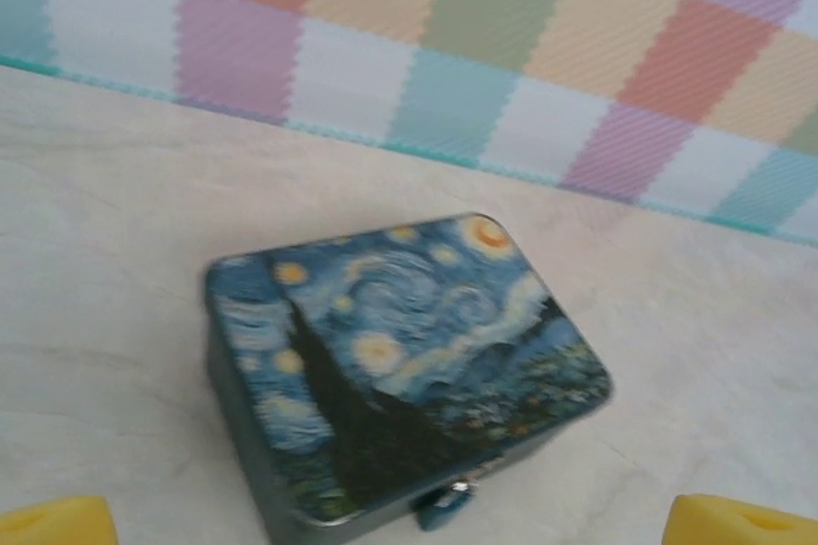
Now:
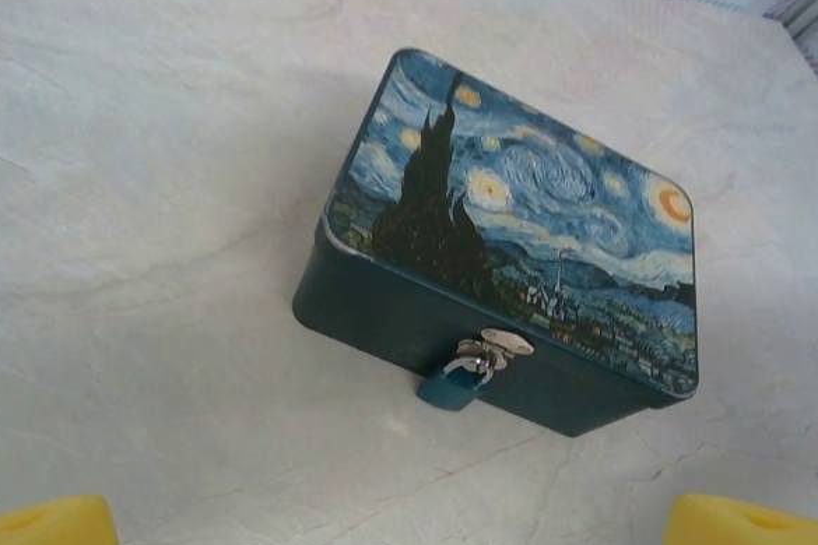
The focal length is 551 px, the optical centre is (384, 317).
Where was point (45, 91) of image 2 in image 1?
hidden
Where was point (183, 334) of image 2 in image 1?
out of view
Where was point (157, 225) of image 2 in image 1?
[480, 544]
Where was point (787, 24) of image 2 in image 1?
out of view
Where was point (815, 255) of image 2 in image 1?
out of view
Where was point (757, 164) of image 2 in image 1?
out of view
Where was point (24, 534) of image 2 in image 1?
on the gripper
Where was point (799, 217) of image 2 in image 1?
out of view
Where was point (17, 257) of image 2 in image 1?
out of view
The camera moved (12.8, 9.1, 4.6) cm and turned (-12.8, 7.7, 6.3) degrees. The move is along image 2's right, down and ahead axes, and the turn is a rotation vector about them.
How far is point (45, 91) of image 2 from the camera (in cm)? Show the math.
In image 1: hidden, so can't triangulate
Depth by eye ≈ 27.2 cm
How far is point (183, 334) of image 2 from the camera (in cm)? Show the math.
In image 1: out of view, so can't triangulate
Depth by eye ≈ 24.3 cm
